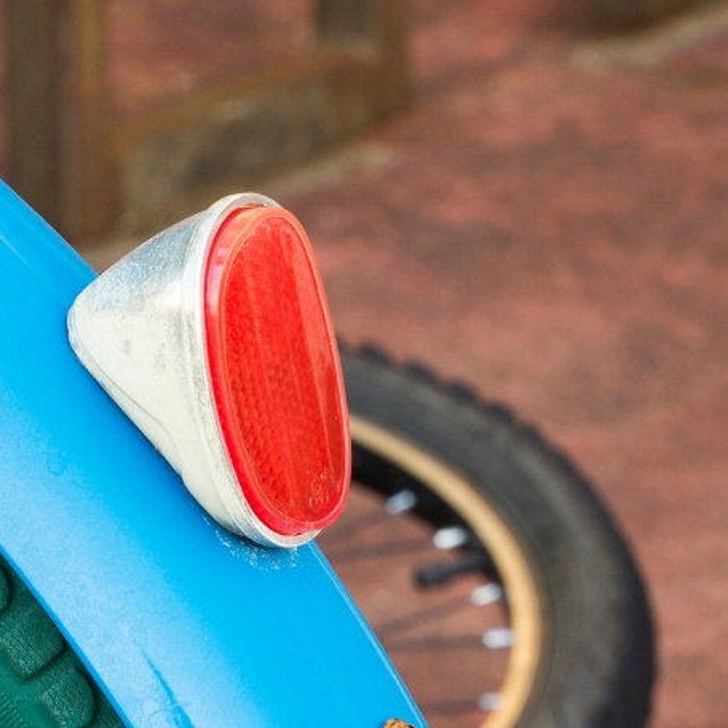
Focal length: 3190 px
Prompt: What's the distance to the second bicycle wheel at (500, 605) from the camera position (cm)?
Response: about 124 centimeters

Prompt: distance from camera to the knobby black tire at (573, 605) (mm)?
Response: about 1155 millimeters

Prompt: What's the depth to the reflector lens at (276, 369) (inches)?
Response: about 28 inches

